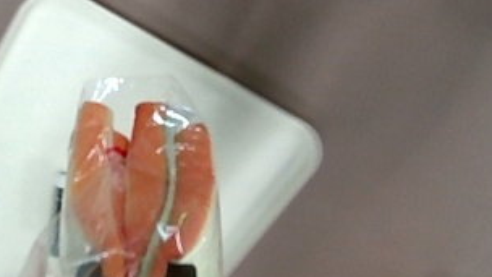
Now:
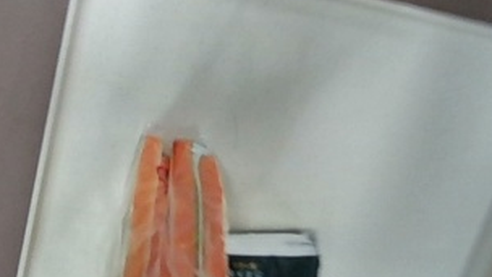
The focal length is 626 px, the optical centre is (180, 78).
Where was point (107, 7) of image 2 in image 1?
[42, 20]
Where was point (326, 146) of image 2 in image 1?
hidden
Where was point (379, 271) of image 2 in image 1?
hidden
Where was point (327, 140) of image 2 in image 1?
hidden
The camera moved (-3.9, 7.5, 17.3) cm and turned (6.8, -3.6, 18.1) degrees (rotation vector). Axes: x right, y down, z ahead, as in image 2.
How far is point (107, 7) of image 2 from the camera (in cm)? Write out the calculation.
Match in image 1: (42, 20)
Lens distortion: small
Without the rotation = (42, 20) rotated by (-6.8, 3.6, -18.1) degrees = (83, 133)
Parallax in y = 133 − 7 = 126 px
Pixels from centre = 133 − 78 = 55 px
Depth = (focal length × move down − pixels from centre × move ahead) / parallax = (626 × 7.5 − 55 × 17.3) / 126 = (4695 − 951.5) / 126 = 3743.5 / 126 = 29.7 cm
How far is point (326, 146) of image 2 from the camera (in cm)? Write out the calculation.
Match in image 1: hidden, so can't triangulate
Estimated depth ≈ 32.7 cm
